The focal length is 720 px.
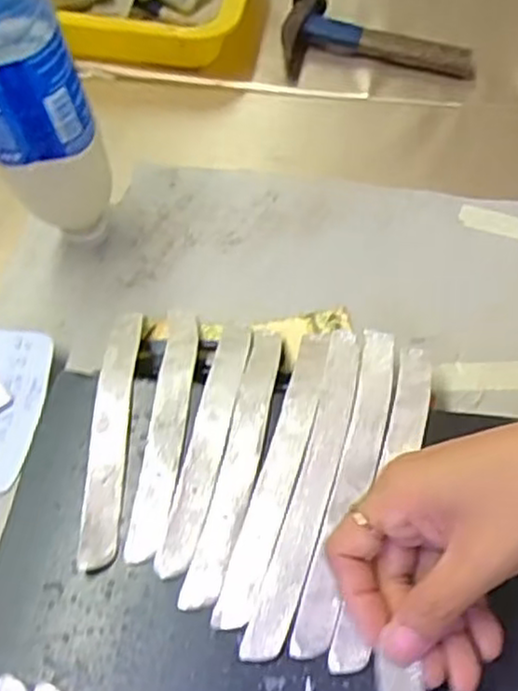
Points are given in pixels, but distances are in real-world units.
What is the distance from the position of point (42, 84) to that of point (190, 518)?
23.4cm

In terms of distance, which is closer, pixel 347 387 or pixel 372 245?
pixel 347 387

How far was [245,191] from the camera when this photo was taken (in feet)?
1.77

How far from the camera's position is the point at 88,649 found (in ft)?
1.07

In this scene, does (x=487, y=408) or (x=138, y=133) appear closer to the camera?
(x=487, y=408)

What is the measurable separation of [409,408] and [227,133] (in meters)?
0.29

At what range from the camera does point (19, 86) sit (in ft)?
1.26

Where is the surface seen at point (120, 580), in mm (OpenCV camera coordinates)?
(-66, 113, 341)

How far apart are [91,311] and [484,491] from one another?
0.30m

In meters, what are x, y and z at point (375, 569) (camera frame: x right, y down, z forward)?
(0.050, 0.095, 0.296)

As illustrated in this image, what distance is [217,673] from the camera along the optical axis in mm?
315

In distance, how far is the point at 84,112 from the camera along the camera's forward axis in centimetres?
41.9

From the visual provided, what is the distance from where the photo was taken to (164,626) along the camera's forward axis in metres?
0.33

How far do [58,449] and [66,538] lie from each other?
5.1cm

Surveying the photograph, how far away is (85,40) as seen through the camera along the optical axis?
1.991 feet

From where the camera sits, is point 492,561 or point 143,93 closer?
point 492,561

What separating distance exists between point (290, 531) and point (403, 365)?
11.9 cm

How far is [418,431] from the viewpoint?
0.37 meters

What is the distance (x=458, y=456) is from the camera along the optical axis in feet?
0.92

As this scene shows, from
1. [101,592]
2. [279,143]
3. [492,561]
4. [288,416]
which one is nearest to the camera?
[492,561]

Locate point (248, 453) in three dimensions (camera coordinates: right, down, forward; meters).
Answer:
(-0.005, 0.057, 0.370)

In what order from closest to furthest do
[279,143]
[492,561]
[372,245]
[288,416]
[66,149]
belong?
1. [492,561]
2. [288,416]
3. [66,149]
4. [372,245]
5. [279,143]

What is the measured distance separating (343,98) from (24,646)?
471 mm
